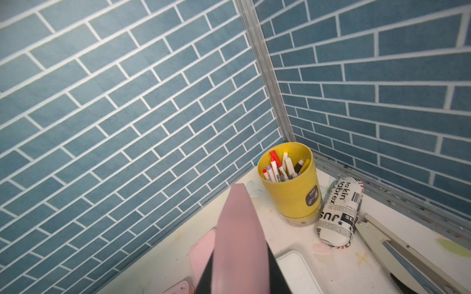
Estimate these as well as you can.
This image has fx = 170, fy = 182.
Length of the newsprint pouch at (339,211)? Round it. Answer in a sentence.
Lengthwise, the newsprint pouch at (339,211) comes in at around 16 cm.

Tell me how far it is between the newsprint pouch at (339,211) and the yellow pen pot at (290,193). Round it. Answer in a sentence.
Between the newsprint pouch at (339,211) and the yellow pen pot at (290,193), the distance is 12 cm.

